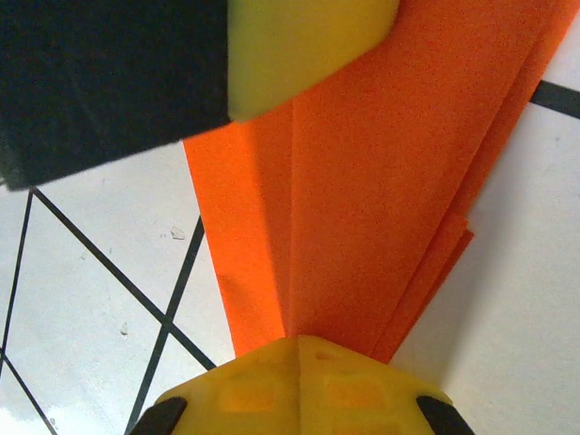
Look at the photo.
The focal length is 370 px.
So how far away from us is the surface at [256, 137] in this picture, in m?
0.092 m
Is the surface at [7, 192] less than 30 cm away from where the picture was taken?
yes
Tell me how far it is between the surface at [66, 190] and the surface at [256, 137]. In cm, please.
10.2 cm
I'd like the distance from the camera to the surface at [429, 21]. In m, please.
0.063 m
